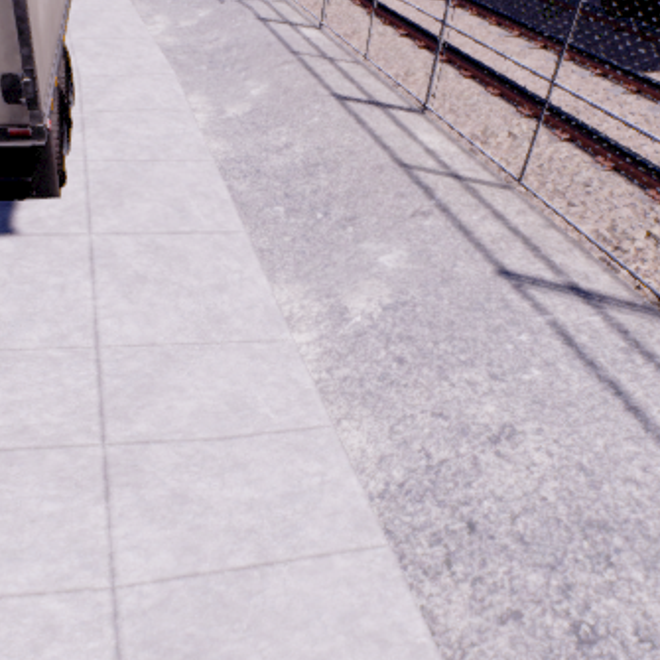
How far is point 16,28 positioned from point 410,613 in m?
3.78

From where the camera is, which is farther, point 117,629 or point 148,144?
point 148,144

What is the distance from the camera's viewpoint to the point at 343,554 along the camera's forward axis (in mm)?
2994

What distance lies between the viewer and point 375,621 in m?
2.79

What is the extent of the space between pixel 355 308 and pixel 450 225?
1.55 metres

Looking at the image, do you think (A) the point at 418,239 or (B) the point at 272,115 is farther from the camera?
(B) the point at 272,115

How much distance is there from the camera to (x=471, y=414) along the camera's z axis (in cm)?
402

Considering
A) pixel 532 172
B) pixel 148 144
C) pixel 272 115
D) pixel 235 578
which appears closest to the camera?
pixel 235 578

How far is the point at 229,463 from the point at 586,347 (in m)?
2.73

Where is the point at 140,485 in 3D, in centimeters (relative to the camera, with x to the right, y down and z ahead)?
(-94, 75, 309)

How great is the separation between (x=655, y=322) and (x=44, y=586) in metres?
4.45

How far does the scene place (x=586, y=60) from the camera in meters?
9.74

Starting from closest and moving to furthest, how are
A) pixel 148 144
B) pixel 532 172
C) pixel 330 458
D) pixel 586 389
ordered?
1. pixel 330 458
2. pixel 586 389
3. pixel 148 144
4. pixel 532 172

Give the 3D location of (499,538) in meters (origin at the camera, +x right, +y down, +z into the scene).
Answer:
(0.82, 1.03, 3.44)

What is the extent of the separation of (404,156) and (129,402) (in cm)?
456

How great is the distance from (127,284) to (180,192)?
145 centimetres

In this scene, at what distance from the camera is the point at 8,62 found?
141 inches

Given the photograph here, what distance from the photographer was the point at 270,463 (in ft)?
10.9

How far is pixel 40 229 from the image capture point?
4.68 meters

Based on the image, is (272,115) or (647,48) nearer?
(272,115)

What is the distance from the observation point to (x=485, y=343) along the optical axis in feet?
15.0

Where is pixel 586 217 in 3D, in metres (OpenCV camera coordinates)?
(2.29, -1.06, 6.03)

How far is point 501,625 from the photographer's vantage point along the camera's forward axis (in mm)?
3162
